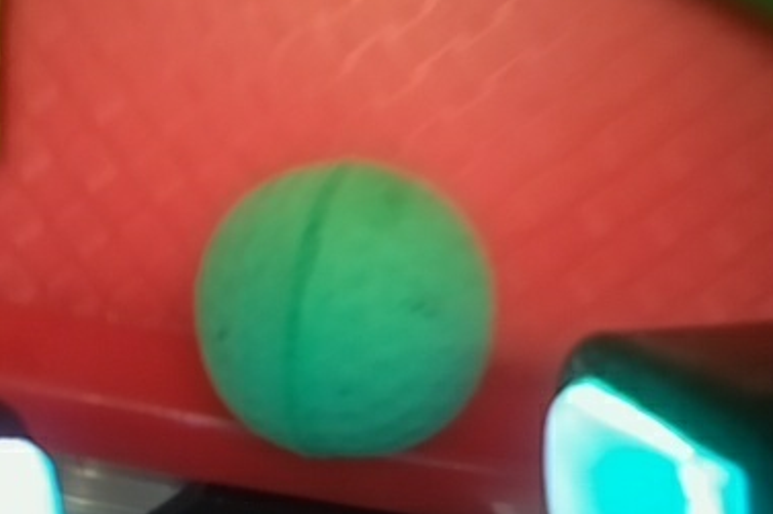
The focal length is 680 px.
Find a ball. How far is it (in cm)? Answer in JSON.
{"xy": [343, 308], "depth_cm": 7.6}
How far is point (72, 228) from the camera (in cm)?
11.0
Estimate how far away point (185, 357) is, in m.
0.103
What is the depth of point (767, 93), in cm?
10.9
